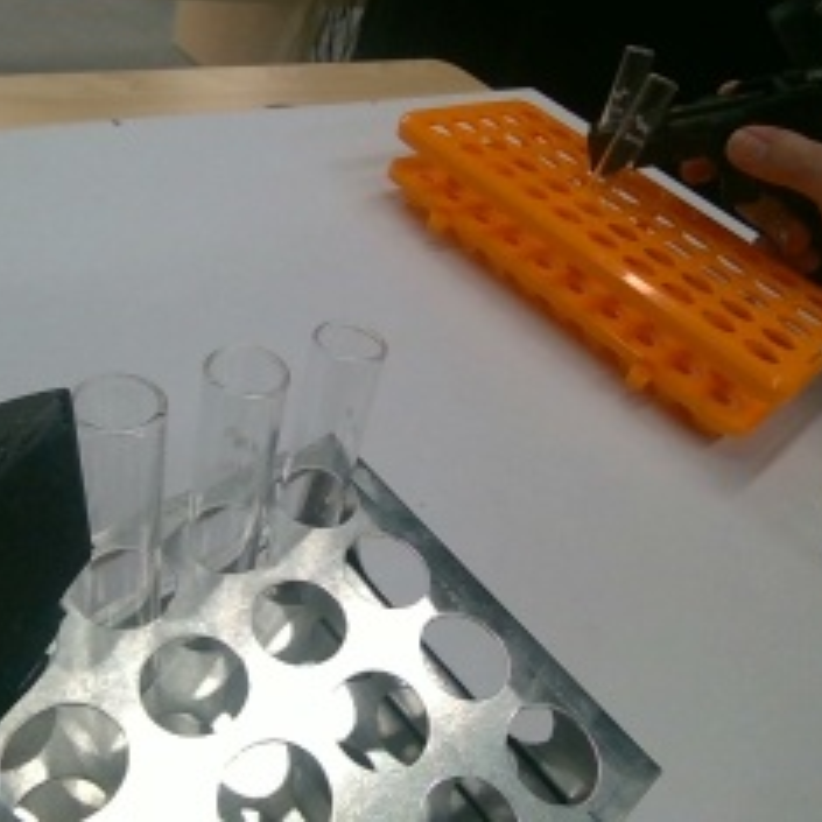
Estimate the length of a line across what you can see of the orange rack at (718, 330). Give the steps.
True span ≈ 23.8 cm
Edges: (401, 127), (803, 387)
Apparent span = √((803 - 401)² + (387 - 127)²) = 479 px
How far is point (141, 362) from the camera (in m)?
0.291
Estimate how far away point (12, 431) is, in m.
0.077
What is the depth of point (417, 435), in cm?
30.6
